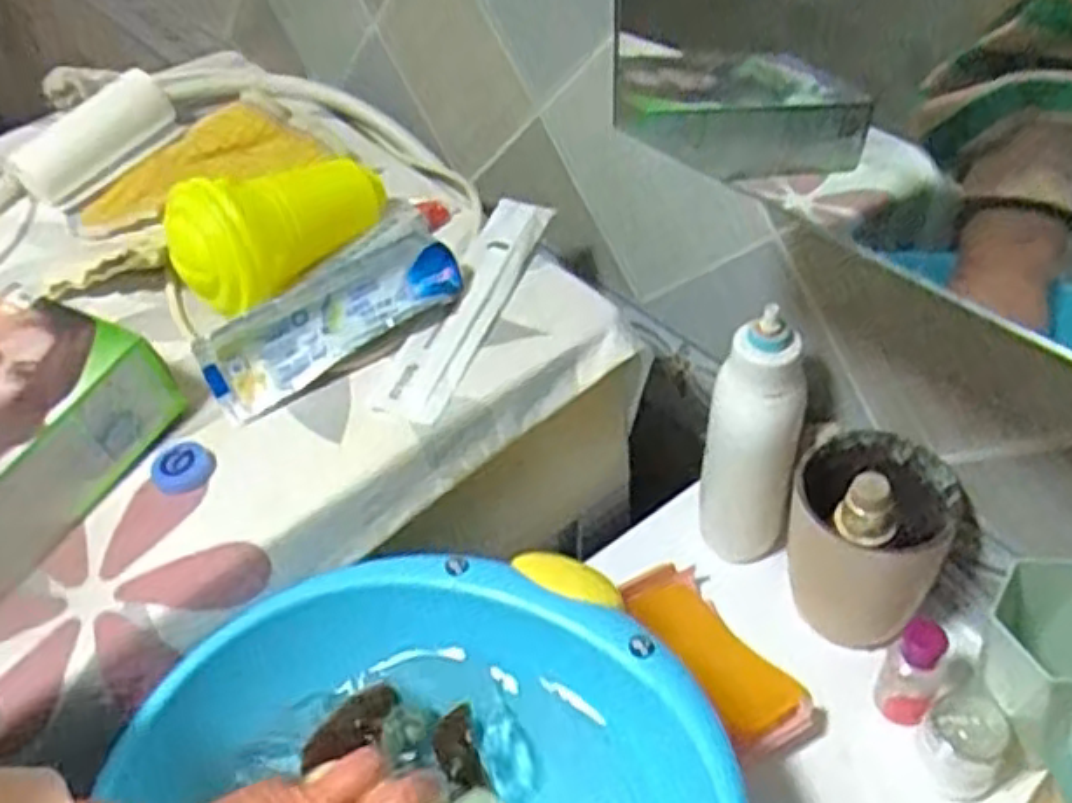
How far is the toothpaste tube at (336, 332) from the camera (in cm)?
57.4
